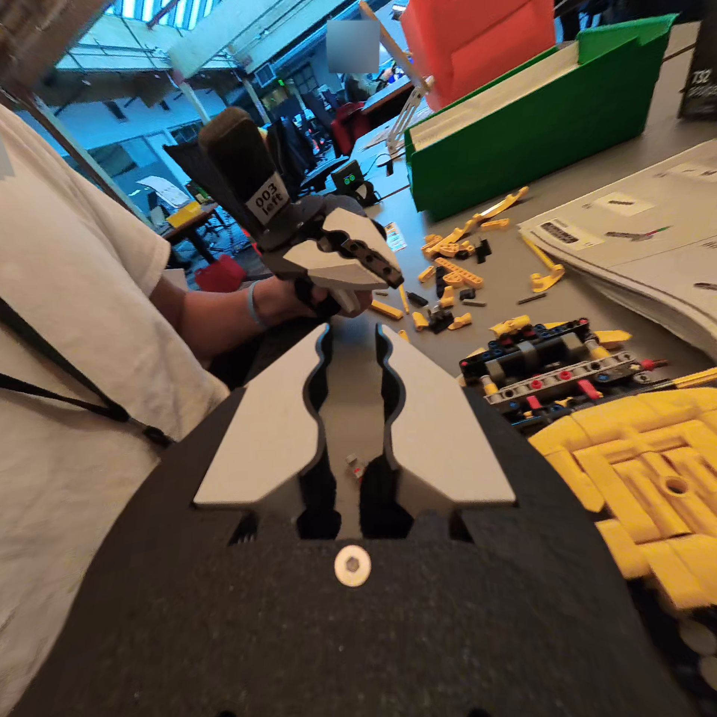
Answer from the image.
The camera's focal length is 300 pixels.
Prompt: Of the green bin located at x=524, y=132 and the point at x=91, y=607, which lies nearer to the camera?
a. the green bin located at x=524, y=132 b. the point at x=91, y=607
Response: b

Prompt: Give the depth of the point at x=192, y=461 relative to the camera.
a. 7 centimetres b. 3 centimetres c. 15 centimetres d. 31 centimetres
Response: a

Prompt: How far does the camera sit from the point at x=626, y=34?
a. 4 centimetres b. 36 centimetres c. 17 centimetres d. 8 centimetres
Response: b

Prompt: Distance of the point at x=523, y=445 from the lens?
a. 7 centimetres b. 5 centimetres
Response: a

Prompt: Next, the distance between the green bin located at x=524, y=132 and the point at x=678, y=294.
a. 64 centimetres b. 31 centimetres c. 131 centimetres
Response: b

